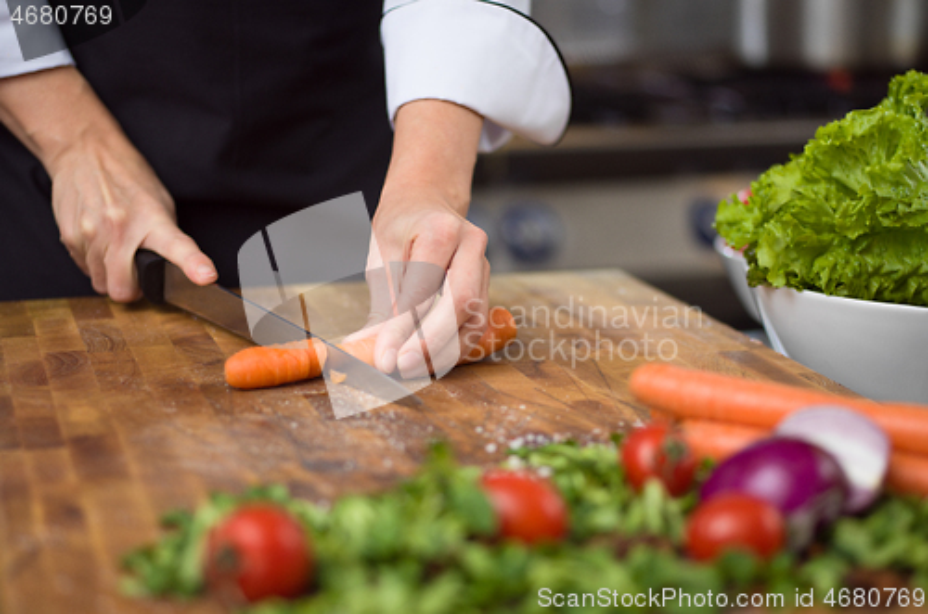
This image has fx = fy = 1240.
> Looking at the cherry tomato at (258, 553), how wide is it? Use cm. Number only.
4.1
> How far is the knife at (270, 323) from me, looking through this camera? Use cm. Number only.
79.5
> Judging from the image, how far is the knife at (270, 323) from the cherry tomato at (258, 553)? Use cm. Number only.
29.1
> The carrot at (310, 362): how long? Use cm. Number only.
17.3
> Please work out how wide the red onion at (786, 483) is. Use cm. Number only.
5.8
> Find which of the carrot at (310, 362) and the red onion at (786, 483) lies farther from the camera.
carrot
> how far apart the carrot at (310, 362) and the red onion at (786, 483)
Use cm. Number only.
30.7
